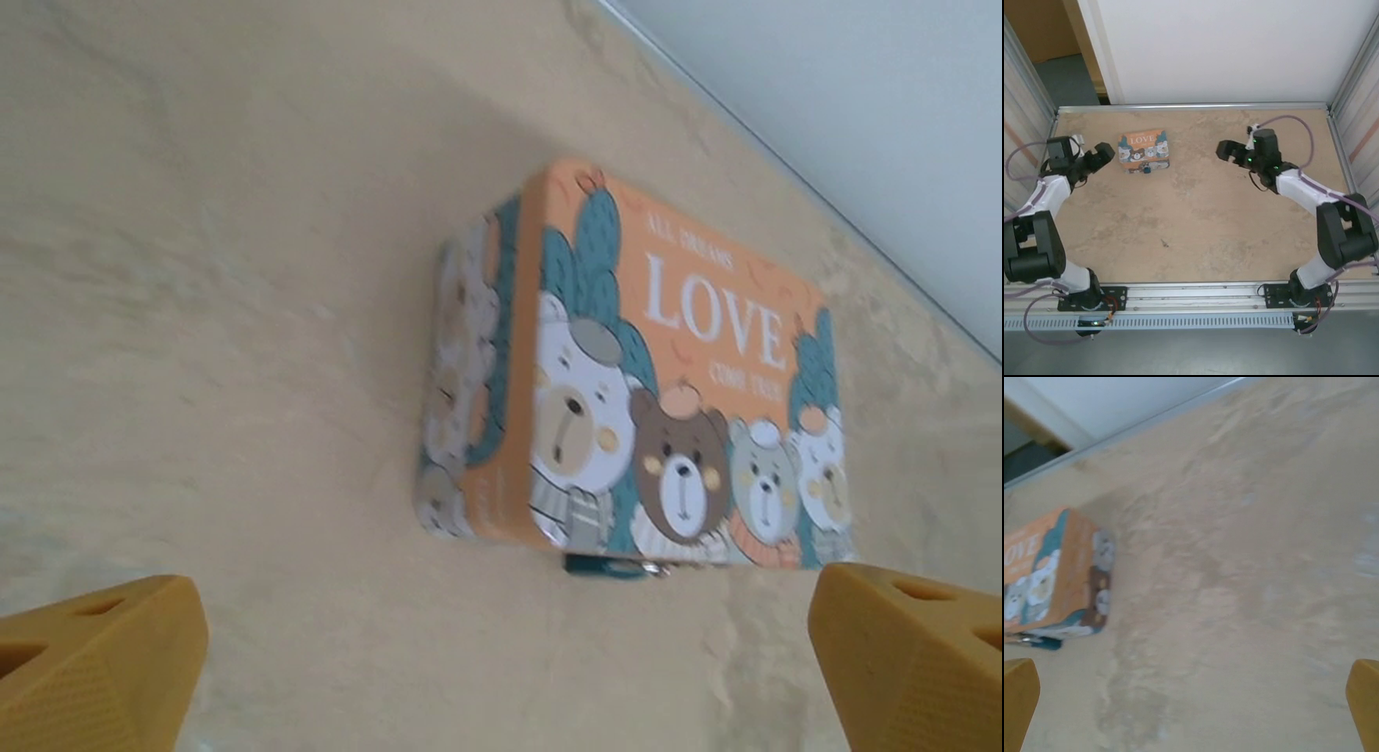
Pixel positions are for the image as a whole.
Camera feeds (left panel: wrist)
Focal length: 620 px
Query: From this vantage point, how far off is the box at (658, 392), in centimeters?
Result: 20.7
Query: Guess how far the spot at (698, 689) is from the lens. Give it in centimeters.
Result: 29.3
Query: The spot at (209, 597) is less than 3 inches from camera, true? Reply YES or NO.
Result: NO
